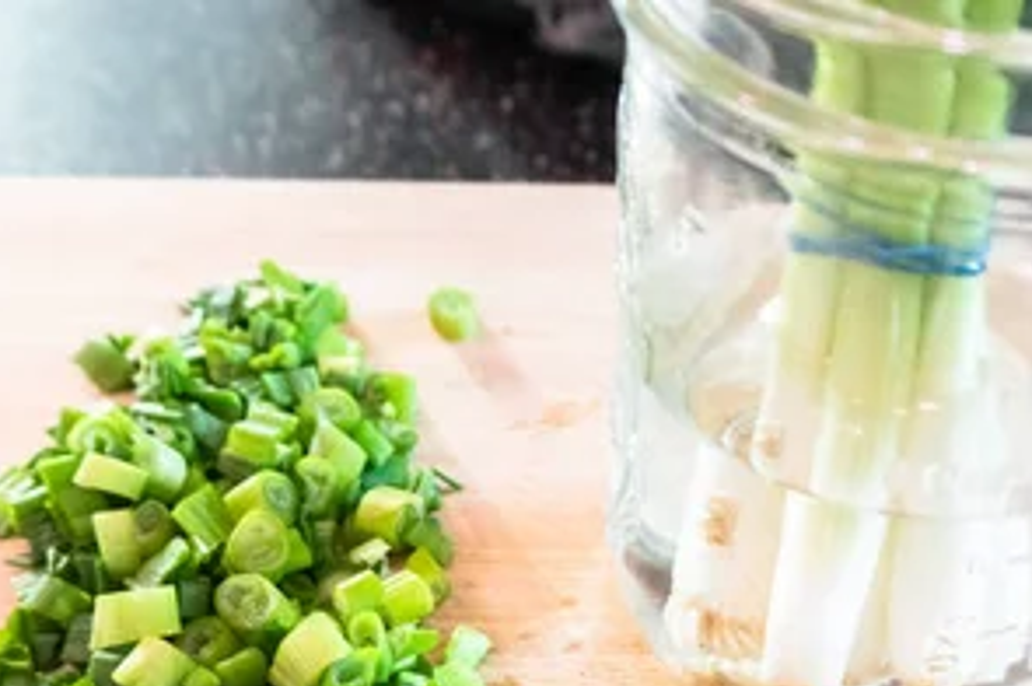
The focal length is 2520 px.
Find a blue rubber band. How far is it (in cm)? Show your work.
Location: (893, 253)
Endpoints: (792, 243), (984, 264)
Span in pixels = sqrt((984 - 792)^2 + (264 - 243)^2) = 193 px
True span ≈ 2.3 cm
Depth = focal length * true span / span in pixels = 2520 * 2.3 / 193 = 30.0 cm
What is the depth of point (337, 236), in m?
0.43
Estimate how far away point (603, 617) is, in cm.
37.0
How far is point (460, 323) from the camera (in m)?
0.41
